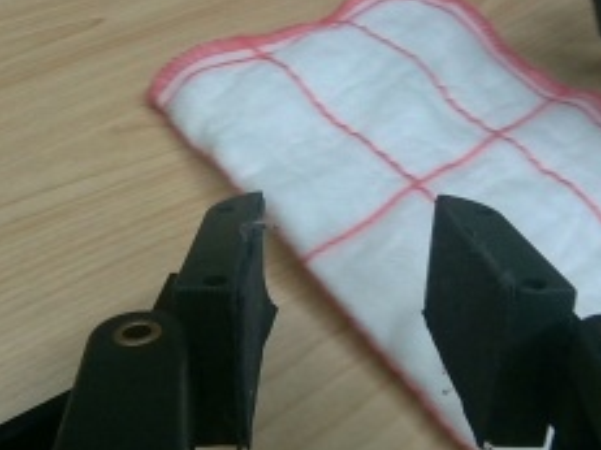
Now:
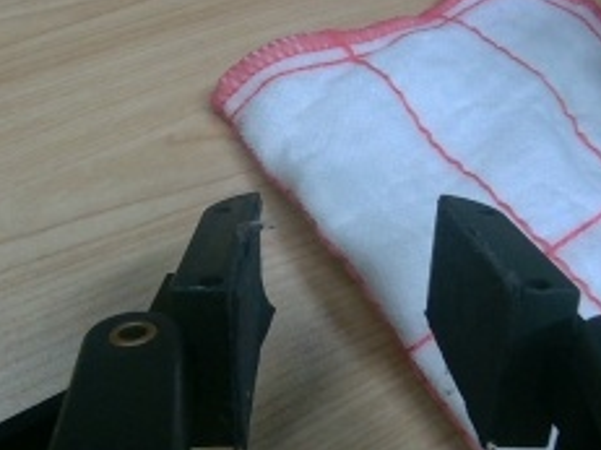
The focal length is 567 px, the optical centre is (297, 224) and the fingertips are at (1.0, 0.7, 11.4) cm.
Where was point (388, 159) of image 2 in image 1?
[288, 127]
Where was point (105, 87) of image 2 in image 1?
[61, 94]
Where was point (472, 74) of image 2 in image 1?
[359, 60]
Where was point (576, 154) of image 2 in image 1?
[442, 114]
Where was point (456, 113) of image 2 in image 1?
[345, 90]
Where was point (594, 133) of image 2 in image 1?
[462, 99]
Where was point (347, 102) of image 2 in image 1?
[253, 87]
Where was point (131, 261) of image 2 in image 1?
[86, 219]
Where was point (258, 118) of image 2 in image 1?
[184, 105]
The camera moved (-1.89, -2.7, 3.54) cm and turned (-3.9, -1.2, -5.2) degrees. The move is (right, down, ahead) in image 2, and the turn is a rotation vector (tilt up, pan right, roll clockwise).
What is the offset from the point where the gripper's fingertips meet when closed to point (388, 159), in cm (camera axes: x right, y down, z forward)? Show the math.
Same point in image 1: (288, 127)
Lens distortion: small
Corrected for the turn = (288, 127) rotated by (3.9, 1.2, 5.2) degrees = (311, 87)
Shift in x = 311 − 388 = -77 px
Pixels from centre = 311 − 297 = 14 px
Depth = (focal length × move right − pixels from centre × move ahead) / shift = (567 × (-1.89) − 14 × 3.54) / (-77) = (-1071.63 − 49.56) / (-77) = -1121.19 / (-77) = 14.6 cm
Right of the camera = (x − centre x) × depth / focal length = (388 − 297) × 14.6 / 567 = 2.3 cm
Down from the camera = (y − centre y) × depth / focal length = (159 − 224) × 14.6 / 567 = -1.7 cm
From the fingertips = (right, down, depth) − fingertips = (2.3, -1.7, 14.6) − (1.0, 0.7, 11.4) = (1.3, -2.4, 3.2) cm
Would the fingertips close on that exact spot? no
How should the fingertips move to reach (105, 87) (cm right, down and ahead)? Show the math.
Same point in image 1: (61, 94)
Lens distortion: small
Corrected for the turn = (61, 94) rotated by (3.9, 1.2, 5.2) degrees = (85, 33)
Shift in y = 33 − 87 = -54 px
Pixels from centre = 33 − 224 = -191 px
Depth = (focal length × move down − pixels from centre × move ahead) / shift = (567 × (-2.7) − (-191) × 3.54) / (-54) = (-1530.9 − (-676.14)) / (-54) = -854.76 / (-54) = 15.8 cm
Right of the camera = (x − centre x) × depth / focal length = (105 − 297) × 15.8 / 567 = -5.4 cm
Down from the camera = (y − centre y) × depth / focal length = (87 − 224) × 15.8 / 567 = -3.8 cm
From the fingertips = (right, down, depth) − fingertips = (-5.4, -3.8, 15.8) − (1.0, 0.7, 11.4) = (-6.4, -4.5, 4.4) cm
Would the fingertips close on that exact spot? no
